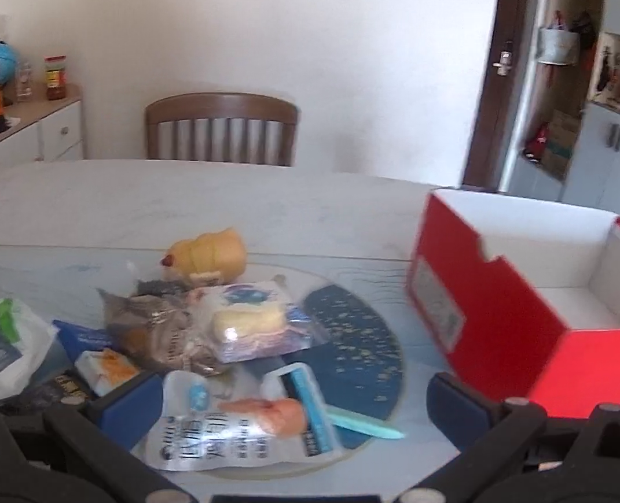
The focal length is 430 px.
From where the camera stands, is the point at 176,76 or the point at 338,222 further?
the point at 176,76

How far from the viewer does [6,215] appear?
0.47 metres

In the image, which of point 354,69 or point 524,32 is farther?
point 524,32

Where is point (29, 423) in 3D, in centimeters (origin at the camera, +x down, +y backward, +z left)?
(3.6, -7.3, 6.0)

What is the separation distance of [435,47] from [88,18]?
1.07 metres

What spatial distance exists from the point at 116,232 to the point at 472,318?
1.267 feet

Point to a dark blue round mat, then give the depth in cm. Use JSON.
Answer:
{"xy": [353, 344], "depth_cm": 34.6}

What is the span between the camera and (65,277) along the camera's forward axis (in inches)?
14.71

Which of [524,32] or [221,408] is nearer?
[221,408]

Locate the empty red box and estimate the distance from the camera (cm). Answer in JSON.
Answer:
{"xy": [538, 309], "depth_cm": 23.1}

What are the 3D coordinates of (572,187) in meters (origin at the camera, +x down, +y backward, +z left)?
(-0.416, -2.277, -1.609)

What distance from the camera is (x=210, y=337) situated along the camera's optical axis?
289 mm

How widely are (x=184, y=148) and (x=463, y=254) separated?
1.07 meters

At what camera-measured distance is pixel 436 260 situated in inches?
14.41

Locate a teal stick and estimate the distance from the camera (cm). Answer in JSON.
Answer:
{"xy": [364, 425], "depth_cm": 26.2}

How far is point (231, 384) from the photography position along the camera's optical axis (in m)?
0.29

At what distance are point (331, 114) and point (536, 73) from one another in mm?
2216

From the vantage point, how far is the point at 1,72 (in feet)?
3.15

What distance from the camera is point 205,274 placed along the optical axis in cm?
36.7

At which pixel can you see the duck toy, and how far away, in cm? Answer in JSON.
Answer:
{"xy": [208, 254], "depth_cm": 36.7}

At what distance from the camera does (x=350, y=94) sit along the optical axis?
1.27 meters
